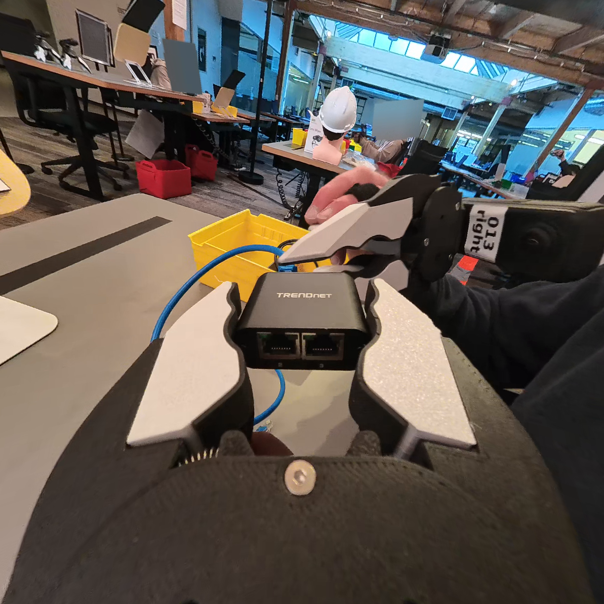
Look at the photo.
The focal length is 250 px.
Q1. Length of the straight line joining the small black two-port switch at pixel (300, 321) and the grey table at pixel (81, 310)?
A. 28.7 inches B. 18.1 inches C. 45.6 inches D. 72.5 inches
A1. B.

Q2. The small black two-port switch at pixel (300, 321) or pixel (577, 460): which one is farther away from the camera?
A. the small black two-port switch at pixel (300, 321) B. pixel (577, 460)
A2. B.

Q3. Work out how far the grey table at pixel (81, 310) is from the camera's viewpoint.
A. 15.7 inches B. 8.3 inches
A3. A.

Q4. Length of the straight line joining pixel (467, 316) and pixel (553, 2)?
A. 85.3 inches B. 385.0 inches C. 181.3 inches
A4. C.

